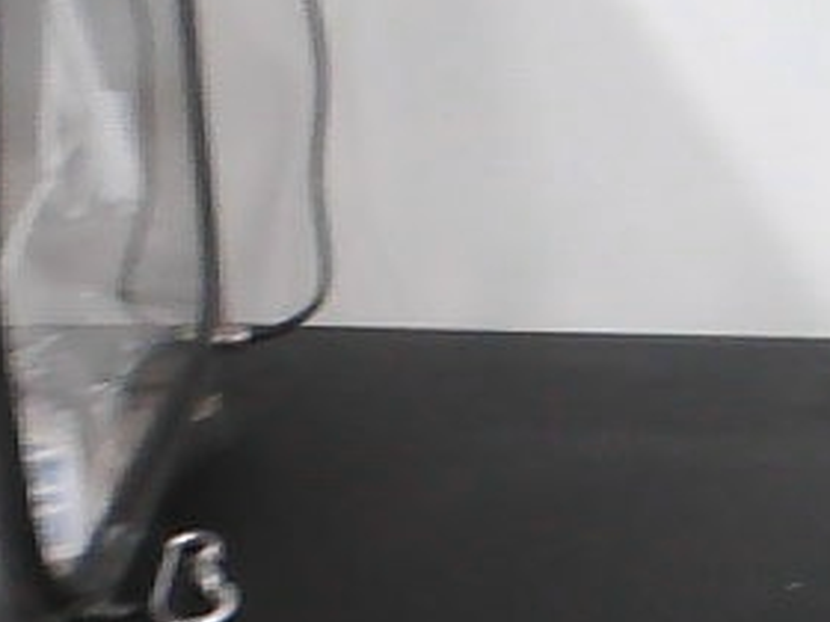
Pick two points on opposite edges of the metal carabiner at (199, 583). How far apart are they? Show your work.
True size ~ 4.1 cm
Endpoints: (155, 583), (232, 583)
Size in the image = 232 - 155 = 77 px
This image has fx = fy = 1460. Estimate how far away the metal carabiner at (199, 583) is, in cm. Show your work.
Depth = focal length * true size / size in the image = 1460 * 4.1 / 77 = 77.7 cm
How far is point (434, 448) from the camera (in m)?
0.900
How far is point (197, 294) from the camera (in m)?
0.917
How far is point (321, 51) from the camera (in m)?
0.988
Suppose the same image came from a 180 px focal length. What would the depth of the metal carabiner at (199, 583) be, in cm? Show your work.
Depth = focal length * true size / size in the image = 180 * 4.1 / 77 = 9.6 cm
